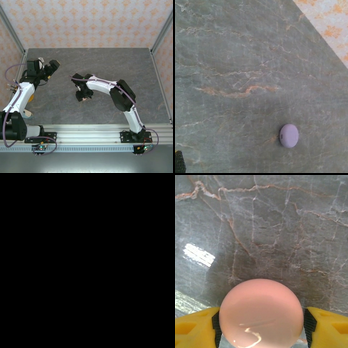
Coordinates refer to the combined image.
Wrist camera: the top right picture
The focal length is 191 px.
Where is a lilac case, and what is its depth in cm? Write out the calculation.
Pixel: (289, 135)
Opposite edges: (288, 124), (288, 147)
Size in the image = 147 - 124 = 23 px
Real size ≈ 4.8 cm
Distance from the camera = focal length * real size / size in the image = 191 * 4.8 / 23 = 39.9 cm
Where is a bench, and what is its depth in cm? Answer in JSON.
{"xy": [195, 70], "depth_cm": 27.6}
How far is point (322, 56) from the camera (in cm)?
57.3
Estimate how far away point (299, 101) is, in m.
0.463
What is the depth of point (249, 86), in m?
0.350
